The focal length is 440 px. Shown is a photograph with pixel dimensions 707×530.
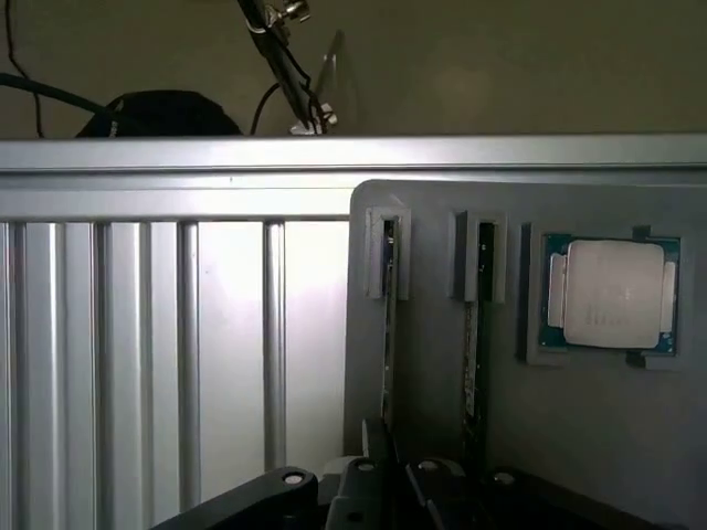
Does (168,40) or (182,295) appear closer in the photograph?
(182,295)

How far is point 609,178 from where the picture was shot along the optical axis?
0.190 metres

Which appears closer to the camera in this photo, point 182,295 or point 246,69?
point 182,295

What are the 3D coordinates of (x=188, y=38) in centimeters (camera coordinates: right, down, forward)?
(-40.4, -57.2, 106.0)

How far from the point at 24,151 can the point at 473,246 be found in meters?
0.205

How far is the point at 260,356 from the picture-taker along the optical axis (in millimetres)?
197

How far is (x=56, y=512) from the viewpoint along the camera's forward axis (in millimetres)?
199

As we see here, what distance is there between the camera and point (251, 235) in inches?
7.73

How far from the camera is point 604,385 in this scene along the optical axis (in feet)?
0.591

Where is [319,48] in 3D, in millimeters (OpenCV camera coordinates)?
(-79, -536, 1042)

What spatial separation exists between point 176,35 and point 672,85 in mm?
1202

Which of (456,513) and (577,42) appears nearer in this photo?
(456,513)

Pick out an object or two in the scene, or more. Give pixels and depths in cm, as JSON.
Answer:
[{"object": "silver-capped processor", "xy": [613, 293], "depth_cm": 16.7}, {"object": "grey holder", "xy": [574, 431], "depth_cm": 18.1}, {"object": "slatted aluminium table", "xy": [143, 354], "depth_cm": 19.9}]

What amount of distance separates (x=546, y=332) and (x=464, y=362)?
0.112 feet

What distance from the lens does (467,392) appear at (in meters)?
0.176

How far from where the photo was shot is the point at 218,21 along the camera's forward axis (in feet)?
3.470

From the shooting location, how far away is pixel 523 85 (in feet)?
3.380

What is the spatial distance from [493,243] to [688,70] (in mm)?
1226
